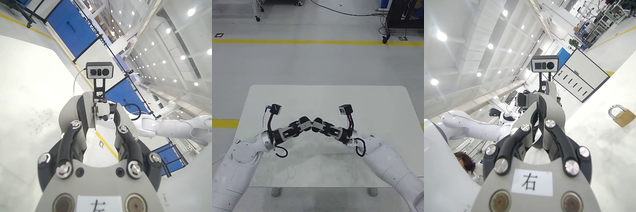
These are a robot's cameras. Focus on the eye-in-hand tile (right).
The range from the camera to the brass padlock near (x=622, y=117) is 22.6 centimetres.
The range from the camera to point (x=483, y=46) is 312.2 centimetres.
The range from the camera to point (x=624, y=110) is 22.1 centimetres.
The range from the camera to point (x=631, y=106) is 24.3 centimetres.
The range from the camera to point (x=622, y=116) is 22.6 centimetres.
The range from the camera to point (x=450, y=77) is 303.0 centimetres.
